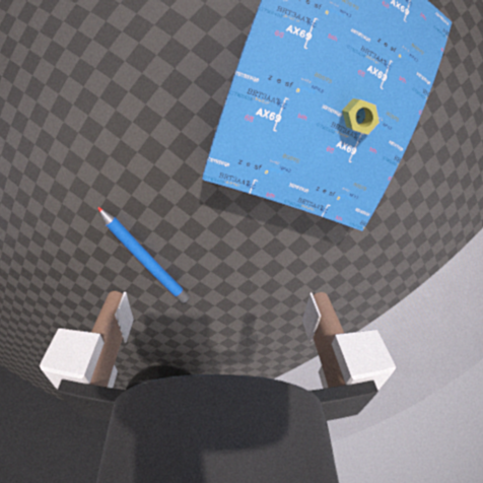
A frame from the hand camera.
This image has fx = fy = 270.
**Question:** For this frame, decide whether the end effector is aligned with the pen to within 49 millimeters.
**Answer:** no

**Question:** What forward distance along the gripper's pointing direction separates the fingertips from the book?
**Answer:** 66 millimeters

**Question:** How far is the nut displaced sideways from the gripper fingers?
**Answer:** right 92 millimeters

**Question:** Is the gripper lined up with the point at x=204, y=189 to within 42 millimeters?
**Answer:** yes

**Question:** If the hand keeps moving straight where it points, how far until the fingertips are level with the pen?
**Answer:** 89 millimeters

